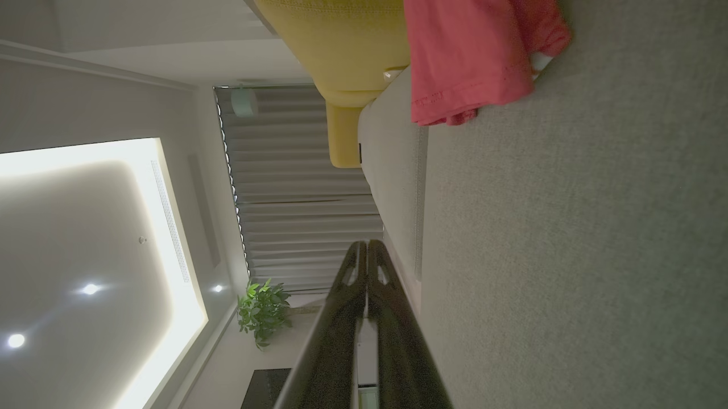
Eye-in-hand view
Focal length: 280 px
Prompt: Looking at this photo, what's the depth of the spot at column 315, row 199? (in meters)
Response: about 4.05 m

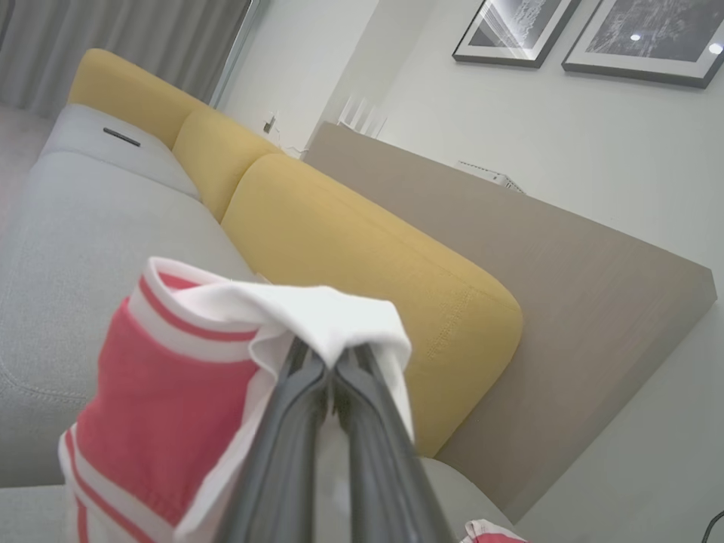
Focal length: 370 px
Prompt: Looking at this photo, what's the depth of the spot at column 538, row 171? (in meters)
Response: about 1.26 m

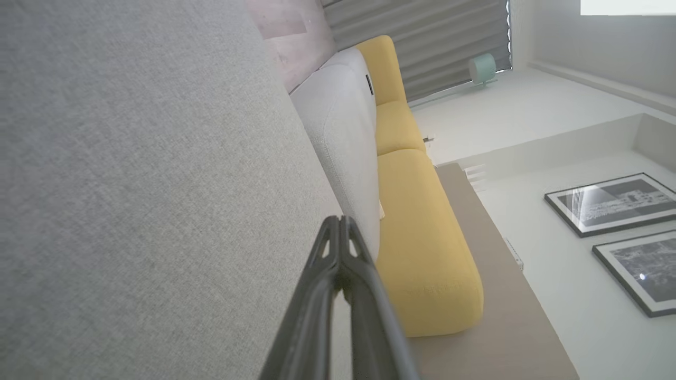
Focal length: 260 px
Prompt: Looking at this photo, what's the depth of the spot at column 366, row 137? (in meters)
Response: about 1.14 m

